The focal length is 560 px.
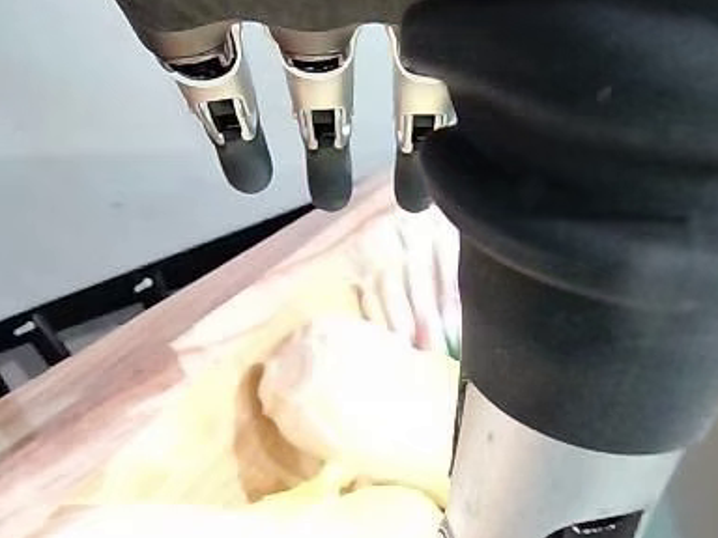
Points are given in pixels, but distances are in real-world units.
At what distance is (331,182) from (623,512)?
0.14 m

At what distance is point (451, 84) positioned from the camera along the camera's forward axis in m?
0.07

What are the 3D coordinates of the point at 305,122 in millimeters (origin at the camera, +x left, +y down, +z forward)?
(16, -45, 186)

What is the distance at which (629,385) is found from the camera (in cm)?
7.2

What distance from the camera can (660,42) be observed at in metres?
0.05

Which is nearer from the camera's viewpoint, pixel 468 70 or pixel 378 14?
pixel 468 70

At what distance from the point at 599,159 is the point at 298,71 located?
126 mm

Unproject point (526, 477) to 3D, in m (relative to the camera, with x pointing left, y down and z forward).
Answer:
(-0.027, 0.034, 0.088)

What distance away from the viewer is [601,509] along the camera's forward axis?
0.09m

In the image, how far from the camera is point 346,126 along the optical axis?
190 mm

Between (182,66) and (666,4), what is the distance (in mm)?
113

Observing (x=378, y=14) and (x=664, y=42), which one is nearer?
(x=664, y=42)

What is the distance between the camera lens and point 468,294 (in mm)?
83

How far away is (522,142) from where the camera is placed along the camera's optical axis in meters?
0.06

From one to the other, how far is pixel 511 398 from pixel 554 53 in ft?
0.16

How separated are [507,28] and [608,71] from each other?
0.01 m

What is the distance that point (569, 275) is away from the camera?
0.210 ft

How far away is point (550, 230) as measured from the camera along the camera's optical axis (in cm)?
6.3

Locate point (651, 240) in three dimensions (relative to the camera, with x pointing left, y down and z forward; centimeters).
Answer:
(-3.1, -0.3, 6.0)
